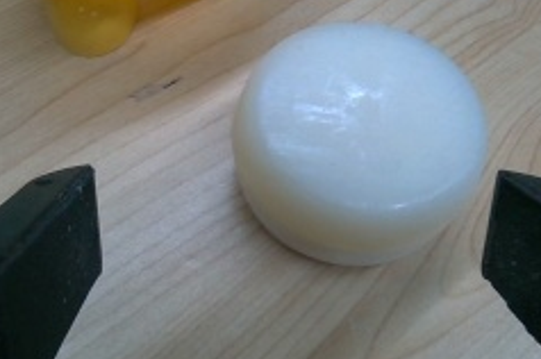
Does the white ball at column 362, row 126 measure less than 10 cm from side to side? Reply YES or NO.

YES

